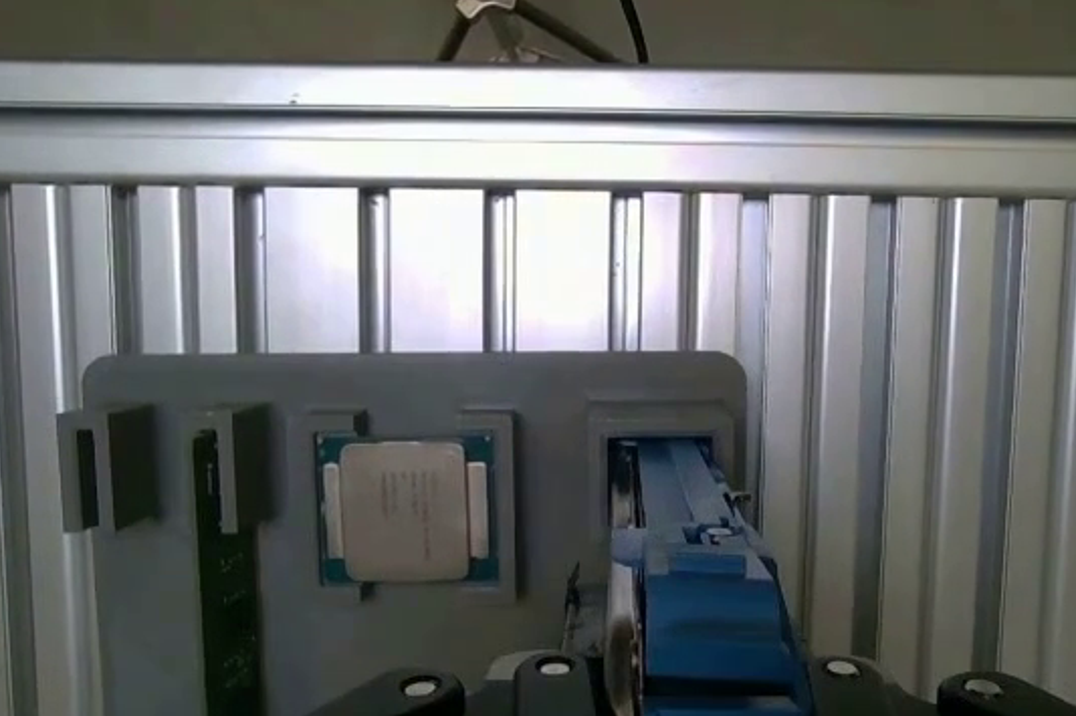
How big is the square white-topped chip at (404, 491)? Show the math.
Actual span ≈ 4.1 cm
Edges: (404, 442), (404, 579)
Apparent span = 579 - 442 = 137 px
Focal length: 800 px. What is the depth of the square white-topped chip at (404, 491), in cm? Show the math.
Depth = focal length * actual span / apparent span = 800 * 4.1 / 137 = 23.9 cm
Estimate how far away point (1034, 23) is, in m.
1.00
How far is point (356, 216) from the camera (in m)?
0.25
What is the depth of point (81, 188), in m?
0.25
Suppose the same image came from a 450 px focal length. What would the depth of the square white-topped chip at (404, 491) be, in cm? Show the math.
Depth = focal length * actual span / apparent span = 450 * 4.1 / 137 = 13.5 cm
